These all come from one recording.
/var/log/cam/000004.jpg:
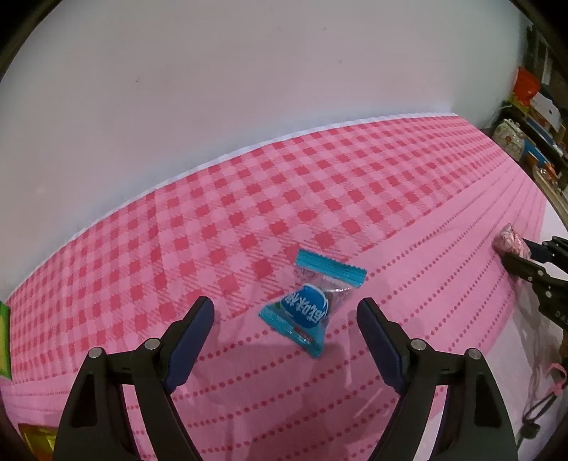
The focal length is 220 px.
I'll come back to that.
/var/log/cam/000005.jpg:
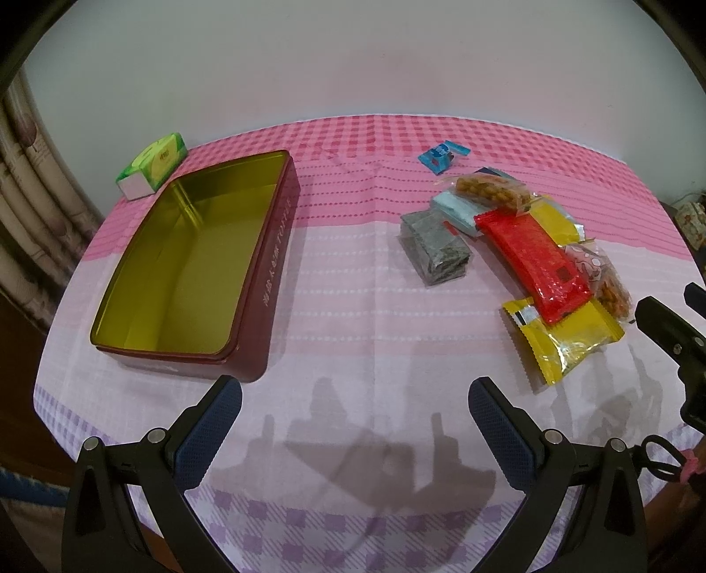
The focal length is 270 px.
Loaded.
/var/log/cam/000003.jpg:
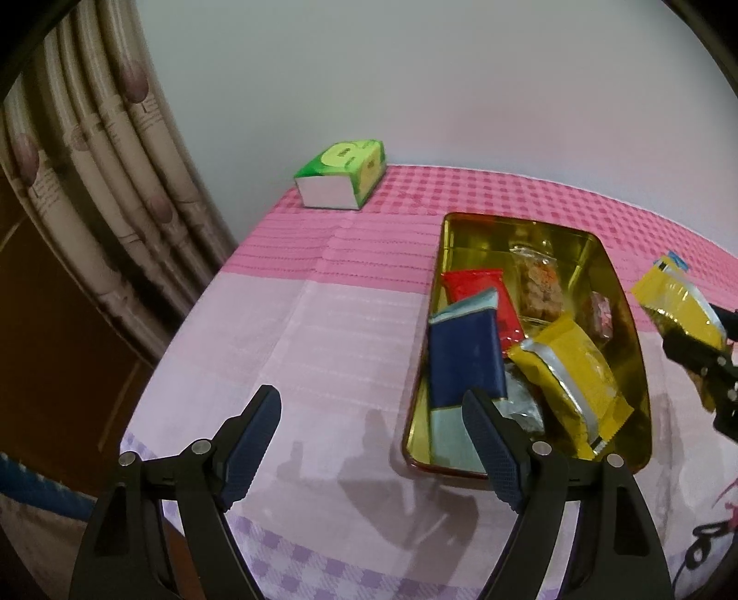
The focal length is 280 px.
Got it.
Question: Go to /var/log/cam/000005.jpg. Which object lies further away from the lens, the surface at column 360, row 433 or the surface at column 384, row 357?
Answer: the surface at column 384, row 357

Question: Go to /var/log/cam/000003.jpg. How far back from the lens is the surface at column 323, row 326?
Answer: 10.4 inches

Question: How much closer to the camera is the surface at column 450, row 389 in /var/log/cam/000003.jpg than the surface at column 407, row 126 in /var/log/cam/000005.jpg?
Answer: 8.0 inches

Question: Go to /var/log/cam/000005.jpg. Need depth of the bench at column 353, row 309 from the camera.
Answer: 8.1 inches

